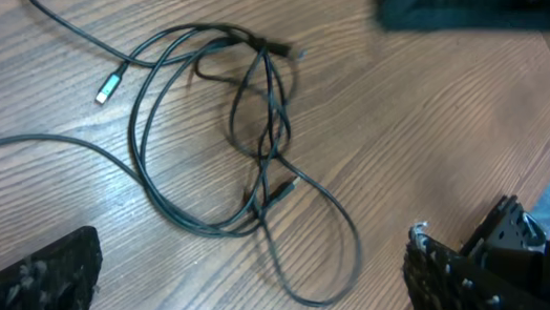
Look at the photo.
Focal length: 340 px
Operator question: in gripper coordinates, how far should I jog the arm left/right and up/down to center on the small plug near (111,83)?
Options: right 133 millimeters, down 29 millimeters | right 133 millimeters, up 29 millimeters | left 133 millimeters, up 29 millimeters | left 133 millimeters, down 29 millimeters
left 133 millimeters, down 29 millimeters
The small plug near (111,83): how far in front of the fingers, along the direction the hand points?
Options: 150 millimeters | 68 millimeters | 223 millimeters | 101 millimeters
223 millimeters
